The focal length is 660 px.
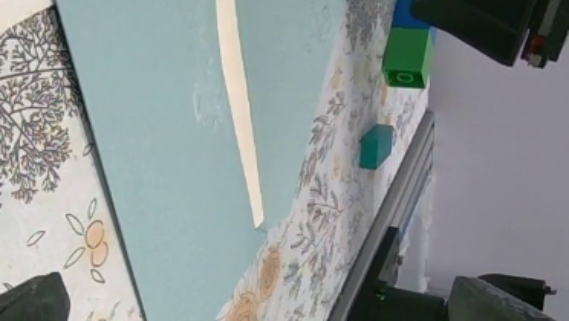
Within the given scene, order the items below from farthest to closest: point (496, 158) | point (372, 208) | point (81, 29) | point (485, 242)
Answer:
point (485, 242) → point (496, 158) → point (372, 208) → point (81, 29)

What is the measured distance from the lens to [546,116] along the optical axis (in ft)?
2.529

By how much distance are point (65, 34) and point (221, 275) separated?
0.497 ft

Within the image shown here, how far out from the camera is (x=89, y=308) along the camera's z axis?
0.212 metres

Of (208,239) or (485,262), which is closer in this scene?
(208,239)

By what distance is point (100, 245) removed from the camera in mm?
214

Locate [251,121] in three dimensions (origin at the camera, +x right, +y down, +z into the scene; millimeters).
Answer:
(-16, -18, 314)

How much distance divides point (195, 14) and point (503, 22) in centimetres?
23.7

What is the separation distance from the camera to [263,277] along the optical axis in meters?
0.357

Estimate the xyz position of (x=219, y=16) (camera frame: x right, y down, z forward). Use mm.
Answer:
(-27, -58, 271)

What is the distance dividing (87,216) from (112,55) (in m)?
0.051

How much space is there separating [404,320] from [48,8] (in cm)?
44.9

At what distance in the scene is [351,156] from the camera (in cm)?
49.1

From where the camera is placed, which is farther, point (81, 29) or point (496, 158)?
point (496, 158)

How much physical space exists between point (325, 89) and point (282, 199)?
0.085 meters

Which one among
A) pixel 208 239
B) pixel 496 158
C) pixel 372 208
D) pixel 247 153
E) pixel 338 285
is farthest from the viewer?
pixel 496 158

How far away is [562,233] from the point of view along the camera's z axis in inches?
33.20

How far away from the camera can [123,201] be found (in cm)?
22.1

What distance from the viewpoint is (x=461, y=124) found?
0.814 metres

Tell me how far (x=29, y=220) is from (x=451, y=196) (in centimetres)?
74.8

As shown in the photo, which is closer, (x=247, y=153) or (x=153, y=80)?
(x=153, y=80)

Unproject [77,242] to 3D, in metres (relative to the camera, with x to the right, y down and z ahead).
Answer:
(-0.065, 0.026, 0.202)

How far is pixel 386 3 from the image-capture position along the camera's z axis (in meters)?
0.530
